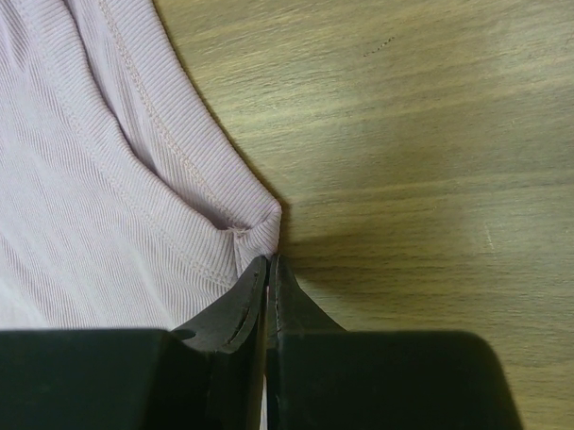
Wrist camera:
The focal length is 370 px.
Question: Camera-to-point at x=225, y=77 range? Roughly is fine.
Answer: 5 inches

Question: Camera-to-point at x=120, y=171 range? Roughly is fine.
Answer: 7 inches

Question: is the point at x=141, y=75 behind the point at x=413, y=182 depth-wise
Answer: yes

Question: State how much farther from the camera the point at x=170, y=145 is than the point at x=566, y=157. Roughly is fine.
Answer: 2 inches

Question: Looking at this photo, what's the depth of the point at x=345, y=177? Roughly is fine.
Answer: 5 inches

